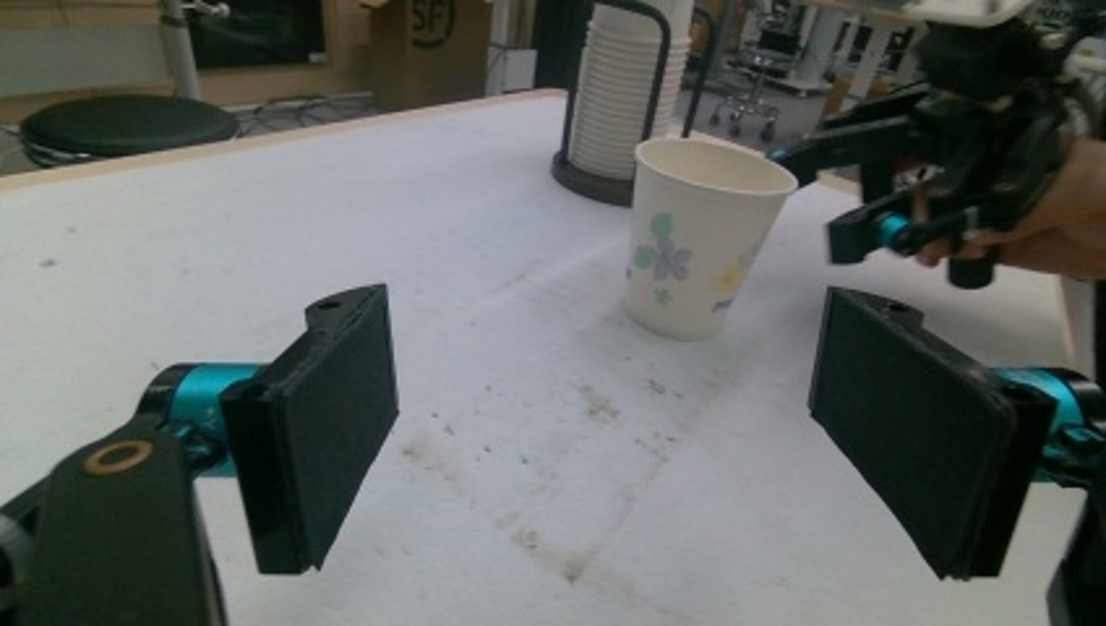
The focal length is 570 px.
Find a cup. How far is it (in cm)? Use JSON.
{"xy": [700, 236], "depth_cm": 24.6}
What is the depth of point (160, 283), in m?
0.259
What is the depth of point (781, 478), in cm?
21.3
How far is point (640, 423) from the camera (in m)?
0.227
